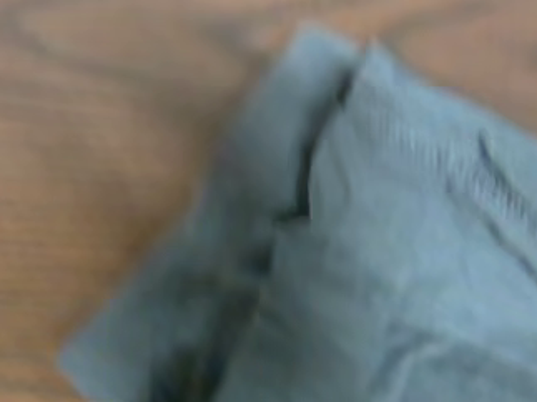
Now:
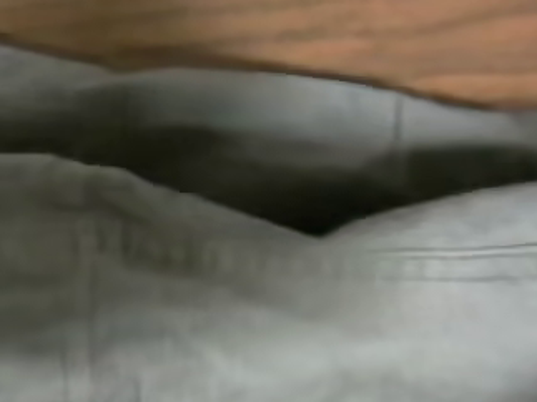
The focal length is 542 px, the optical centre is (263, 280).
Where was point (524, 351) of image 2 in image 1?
out of view
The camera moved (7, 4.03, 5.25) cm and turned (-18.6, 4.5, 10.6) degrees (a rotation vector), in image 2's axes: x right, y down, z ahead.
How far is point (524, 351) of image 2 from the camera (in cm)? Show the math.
Same point in image 1: out of view, so can't triangulate
Estimated depth ≈ 21.6 cm
